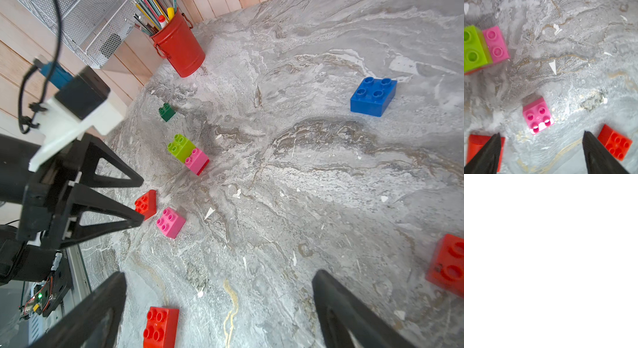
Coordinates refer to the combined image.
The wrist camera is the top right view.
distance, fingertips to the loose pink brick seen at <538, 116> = 0.05 m.
